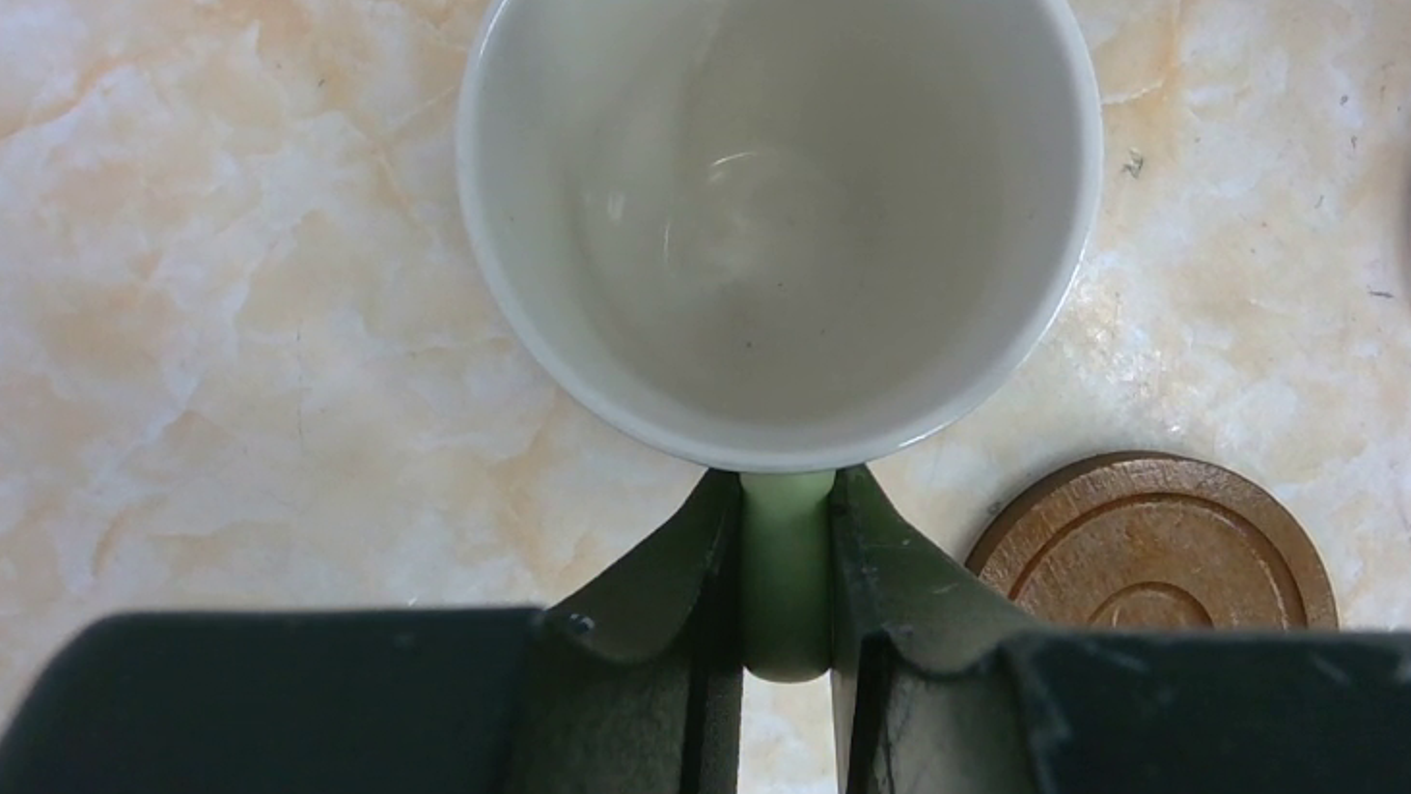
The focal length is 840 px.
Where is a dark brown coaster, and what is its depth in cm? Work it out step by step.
Position in the image: (1141, 541)
Opposite edges: (979, 540), (1309, 540)
Size in the image = 1309 - 979 = 330 px
True size: about 9.2 cm
Depth = focal length * true size / size in the image = 840 * 9.2 / 330 = 23.4 cm
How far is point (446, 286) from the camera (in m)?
0.20
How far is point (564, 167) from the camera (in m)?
0.12
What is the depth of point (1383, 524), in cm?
23.9
